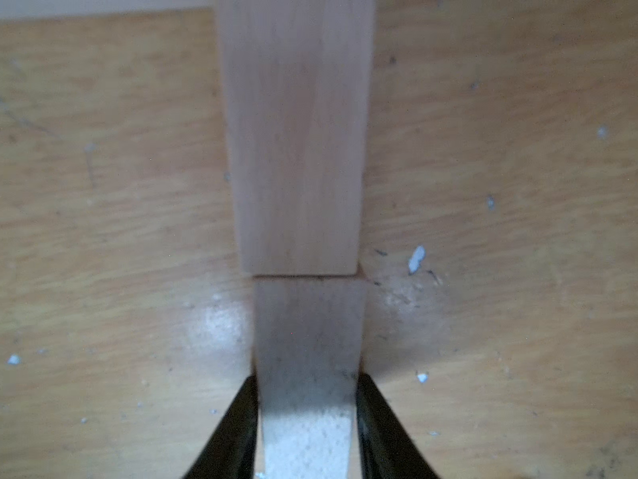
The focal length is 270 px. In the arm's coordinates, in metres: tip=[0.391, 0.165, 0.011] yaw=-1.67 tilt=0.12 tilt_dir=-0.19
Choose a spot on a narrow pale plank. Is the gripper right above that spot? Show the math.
Narrow pale plank: at (292, 373)
Spot straight below the gripper: (302, 390)
Gap right in the picture ≈ -0.003 m
Gap up in the picture ≈ 0.013 m
Picture right, in the arm's axes = (cos(yaw), sin(yaw)) = (cos(-1.67), sin(-1.67)) = (-0.099, -0.995)
Picture up, in the arm's axes = (-sin(yaw), cos(yaw)) = (0.995, -0.099)
Move = gap right × picture right + gap up × picture up = -0.003 × (-0.099, -0.995) + 0.013 × (0.995, -0.099) = (0.013, 0.002) m
New position = tip + move = (0.391, 0.165) + (0.013, 0.002) = (0.404, 0.167) m
Length of the move = √(0.013² + 0.002²) = 0.013 m
Lined up (within 0.02 m)? 0.013 < 0.02, so yes
